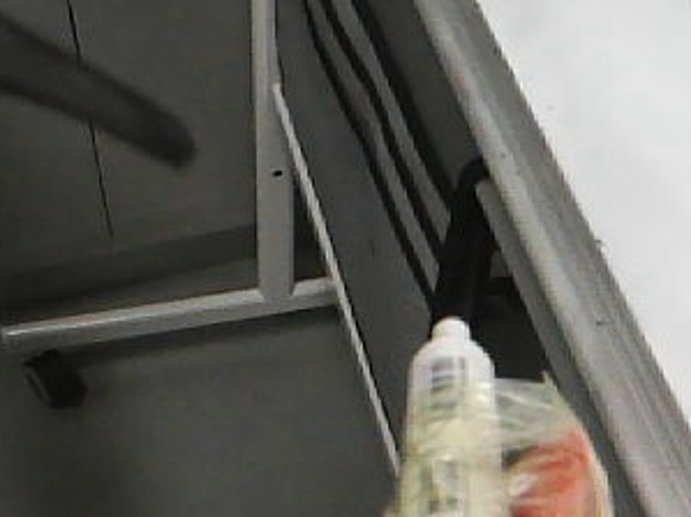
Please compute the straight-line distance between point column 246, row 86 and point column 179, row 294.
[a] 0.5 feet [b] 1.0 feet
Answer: b
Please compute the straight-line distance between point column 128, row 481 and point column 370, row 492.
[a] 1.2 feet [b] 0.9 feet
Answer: b
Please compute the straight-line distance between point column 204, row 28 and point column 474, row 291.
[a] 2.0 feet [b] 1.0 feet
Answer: a
